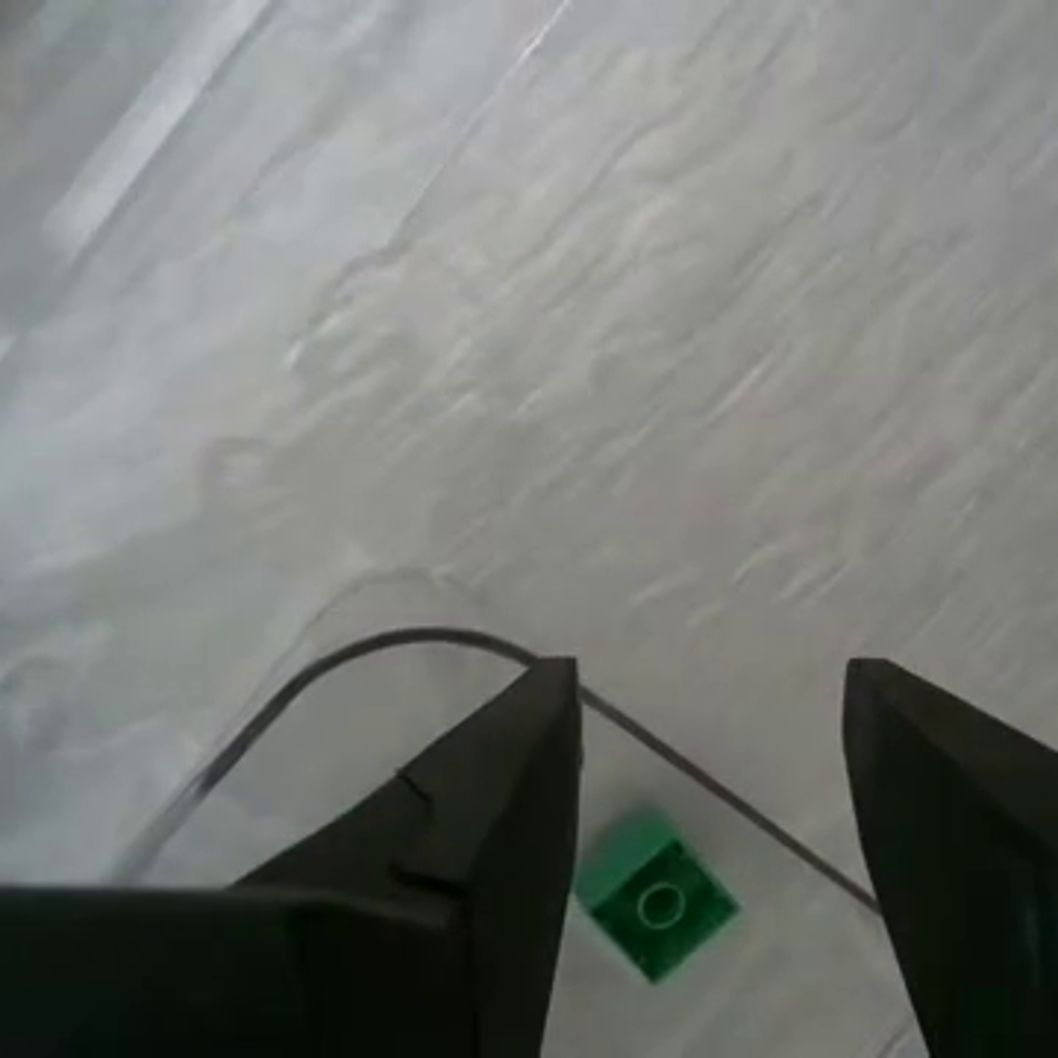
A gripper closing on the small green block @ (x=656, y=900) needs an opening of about four centimetres.
